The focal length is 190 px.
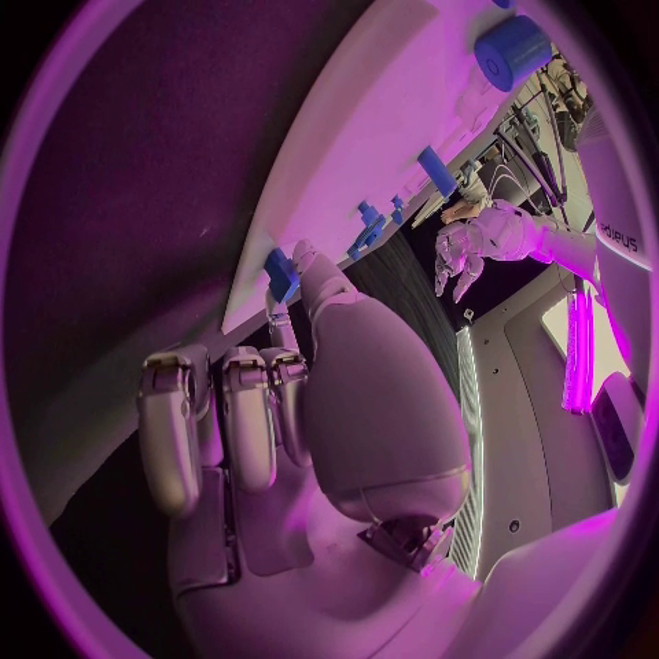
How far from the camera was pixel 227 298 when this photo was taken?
133 millimetres

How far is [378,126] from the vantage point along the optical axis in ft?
0.20

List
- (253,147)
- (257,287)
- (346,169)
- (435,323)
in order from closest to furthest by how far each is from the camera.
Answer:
(253,147), (346,169), (257,287), (435,323)

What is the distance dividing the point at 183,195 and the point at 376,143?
86mm

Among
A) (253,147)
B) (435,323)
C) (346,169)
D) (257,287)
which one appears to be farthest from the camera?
(435,323)

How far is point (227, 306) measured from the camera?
0.14 m

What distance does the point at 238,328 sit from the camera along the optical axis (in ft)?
0.68

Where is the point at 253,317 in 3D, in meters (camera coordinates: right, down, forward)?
(-0.087, -0.011, 0.218)

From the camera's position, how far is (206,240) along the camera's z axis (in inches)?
2.96

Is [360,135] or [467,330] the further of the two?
[467,330]

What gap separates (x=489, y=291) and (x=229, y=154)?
121.10 inches

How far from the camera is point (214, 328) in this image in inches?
6.16

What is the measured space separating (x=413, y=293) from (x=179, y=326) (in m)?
2.10

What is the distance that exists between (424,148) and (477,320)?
2.98 metres

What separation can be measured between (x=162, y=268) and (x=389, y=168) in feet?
0.46

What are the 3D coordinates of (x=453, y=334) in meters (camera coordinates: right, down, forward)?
(1.891, 0.058, 2.313)

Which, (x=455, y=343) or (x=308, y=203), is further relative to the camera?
(x=455, y=343)

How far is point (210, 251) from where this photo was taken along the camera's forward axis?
83 mm

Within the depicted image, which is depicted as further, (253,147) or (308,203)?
(308,203)

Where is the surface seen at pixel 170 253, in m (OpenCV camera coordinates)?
(-0.067, -0.027, 0.062)

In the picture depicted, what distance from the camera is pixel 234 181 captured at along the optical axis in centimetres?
6.3

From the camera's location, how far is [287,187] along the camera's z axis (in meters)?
0.07

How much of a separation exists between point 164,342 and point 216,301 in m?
0.05
